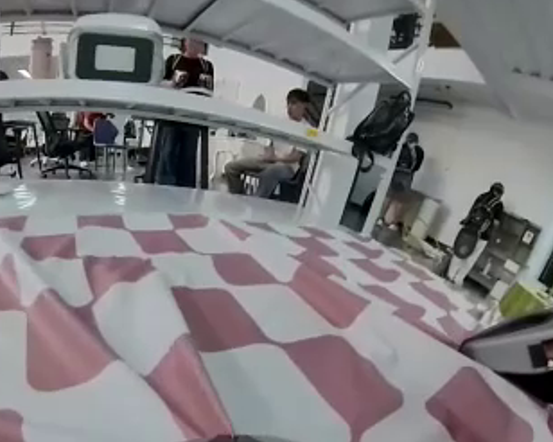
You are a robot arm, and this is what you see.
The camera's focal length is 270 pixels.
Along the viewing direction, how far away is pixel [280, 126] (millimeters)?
That's 1050 mm.

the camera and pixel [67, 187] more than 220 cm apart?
no

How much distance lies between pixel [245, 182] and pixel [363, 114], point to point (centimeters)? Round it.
131 cm or so.

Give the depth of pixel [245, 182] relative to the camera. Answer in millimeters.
The camera is 2754 mm from pixel [245, 182].

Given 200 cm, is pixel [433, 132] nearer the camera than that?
no

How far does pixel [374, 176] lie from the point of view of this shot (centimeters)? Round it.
Maybe 583 cm.

